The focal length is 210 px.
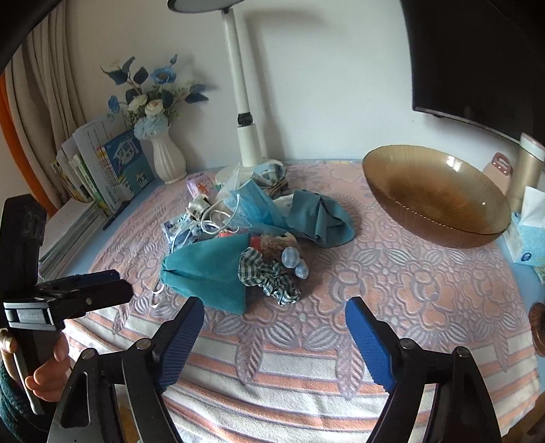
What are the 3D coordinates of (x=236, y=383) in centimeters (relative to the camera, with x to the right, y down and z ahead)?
(-3.4, 14.9, 15.6)

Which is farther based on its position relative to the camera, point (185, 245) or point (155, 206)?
point (155, 206)

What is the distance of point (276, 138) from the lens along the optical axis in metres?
0.526

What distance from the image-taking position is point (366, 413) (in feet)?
0.368

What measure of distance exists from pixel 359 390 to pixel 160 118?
637mm

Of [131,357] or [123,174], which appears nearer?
[131,357]

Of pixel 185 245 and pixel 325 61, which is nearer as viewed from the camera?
pixel 185 245

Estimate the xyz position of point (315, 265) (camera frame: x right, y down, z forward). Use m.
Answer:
(0.054, 0.054, 0.258)

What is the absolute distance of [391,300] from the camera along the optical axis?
19.7 cm

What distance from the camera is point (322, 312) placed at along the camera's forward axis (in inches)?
8.07

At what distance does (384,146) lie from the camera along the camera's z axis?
35.1cm

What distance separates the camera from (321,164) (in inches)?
18.77

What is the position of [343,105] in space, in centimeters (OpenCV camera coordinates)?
(16.5, -27.8, 43.6)

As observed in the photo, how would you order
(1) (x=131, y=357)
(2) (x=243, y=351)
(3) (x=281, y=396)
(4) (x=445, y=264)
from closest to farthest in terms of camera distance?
(1) (x=131, y=357), (3) (x=281, y=396), (2) (x=243, y=351), (4) (x=445, y=264)

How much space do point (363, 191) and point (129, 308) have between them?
1.414 ft

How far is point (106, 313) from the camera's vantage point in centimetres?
23.2

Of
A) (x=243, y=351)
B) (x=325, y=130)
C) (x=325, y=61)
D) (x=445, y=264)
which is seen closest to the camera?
(x=243, y=351)

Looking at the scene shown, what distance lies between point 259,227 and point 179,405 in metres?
0.221

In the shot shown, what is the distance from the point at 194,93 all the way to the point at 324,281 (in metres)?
0.535

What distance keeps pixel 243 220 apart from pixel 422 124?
501mm

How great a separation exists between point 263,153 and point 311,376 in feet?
1.712

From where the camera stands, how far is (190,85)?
448 mm

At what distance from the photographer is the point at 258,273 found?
0.209 meters
